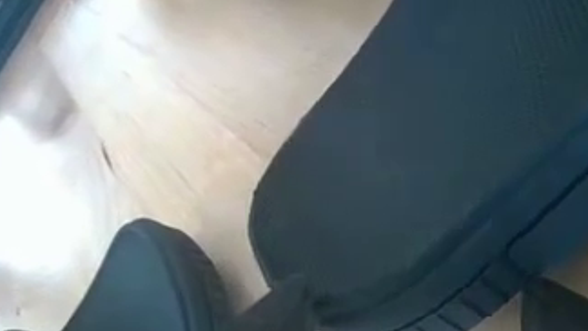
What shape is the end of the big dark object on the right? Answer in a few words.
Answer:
Rounded, like a shoe sole
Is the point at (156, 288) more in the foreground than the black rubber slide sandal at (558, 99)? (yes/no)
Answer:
no
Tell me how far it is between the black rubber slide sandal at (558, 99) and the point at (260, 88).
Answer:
6.2 inches
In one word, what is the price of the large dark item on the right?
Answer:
Unknown
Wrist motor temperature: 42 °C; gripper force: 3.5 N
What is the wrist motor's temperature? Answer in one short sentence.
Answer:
The wrist motor's temperature is 42 °C.
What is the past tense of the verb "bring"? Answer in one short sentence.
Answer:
The past tense of "bring" is "brought".
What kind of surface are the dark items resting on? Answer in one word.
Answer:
Wood
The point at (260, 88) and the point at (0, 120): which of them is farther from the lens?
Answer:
the point at (0, 120)
